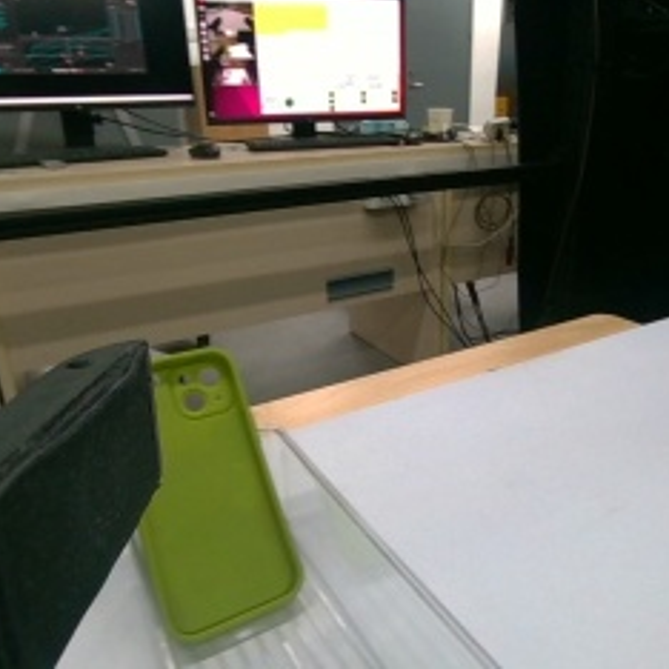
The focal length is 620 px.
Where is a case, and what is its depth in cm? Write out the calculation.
Pixel: (215, 504)
Opposite edges: (155, 355), (242, 624)
Apparent size = sqrt((242 - 155)^2 + (624 - 355)^2) = 283 px
Actual size: about 15.4 cm
Depth = focal length * actual size / apparent size = 620 * 15.4 / 283 = 33.7 cm
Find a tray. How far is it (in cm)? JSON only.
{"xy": [381, 601], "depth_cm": 28.2}
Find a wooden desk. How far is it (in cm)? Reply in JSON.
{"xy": [204, 255], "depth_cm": 150.6}
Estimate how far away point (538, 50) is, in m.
1.511
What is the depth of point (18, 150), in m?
1.881
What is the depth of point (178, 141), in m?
1.949
